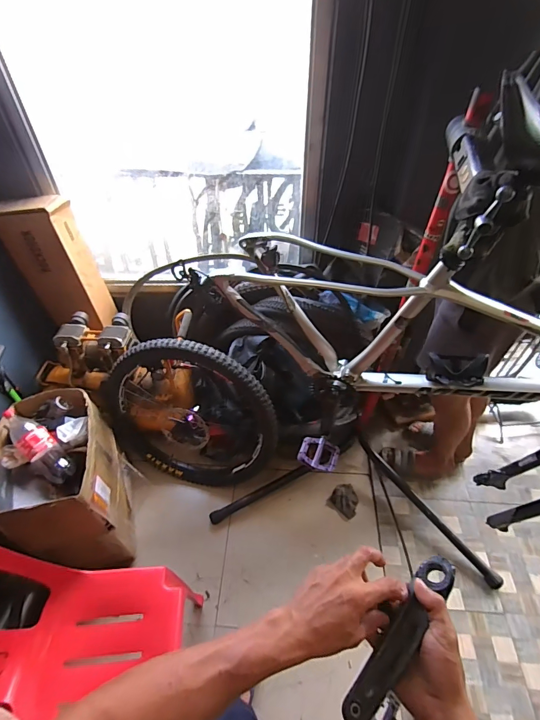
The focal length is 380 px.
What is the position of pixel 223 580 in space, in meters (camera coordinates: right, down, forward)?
(-0.168, 0.801, 1.351)

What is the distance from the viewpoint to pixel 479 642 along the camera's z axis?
122.3 centimetres

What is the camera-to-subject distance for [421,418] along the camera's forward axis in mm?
1744

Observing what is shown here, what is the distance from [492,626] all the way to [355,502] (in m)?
0.575

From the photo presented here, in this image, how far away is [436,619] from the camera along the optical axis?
428 millimetres

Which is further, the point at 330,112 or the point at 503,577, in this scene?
the point at 503,577

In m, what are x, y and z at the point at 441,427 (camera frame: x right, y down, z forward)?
(0.644, 0.256, 1.408)

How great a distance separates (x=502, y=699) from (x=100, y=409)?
1634 millimetres

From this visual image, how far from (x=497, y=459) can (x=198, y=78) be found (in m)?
2.583

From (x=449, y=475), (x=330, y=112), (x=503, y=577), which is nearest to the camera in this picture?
(x=330, y=112)

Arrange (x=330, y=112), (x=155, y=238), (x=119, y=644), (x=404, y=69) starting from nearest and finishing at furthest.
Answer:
1. (x=119, y=644)
2. (x=404, y=69)
3. (x=330, y=112)
4. (x=155, y=238)

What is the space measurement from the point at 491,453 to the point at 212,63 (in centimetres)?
256.3

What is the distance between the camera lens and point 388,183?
1.333m

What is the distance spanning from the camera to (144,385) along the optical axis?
1.527 metres

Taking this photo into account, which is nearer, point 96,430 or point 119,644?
point 119,644

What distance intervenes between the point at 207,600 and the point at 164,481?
487 millimetres

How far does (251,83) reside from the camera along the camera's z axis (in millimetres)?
2238

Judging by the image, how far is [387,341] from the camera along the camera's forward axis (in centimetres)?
88.2

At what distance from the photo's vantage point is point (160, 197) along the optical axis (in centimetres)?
190.4

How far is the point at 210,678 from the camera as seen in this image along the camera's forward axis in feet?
1.220

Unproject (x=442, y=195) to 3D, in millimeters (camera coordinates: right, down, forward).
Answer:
(391, -371, 858)

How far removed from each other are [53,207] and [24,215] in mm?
106

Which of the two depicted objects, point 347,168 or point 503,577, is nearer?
point 347,168
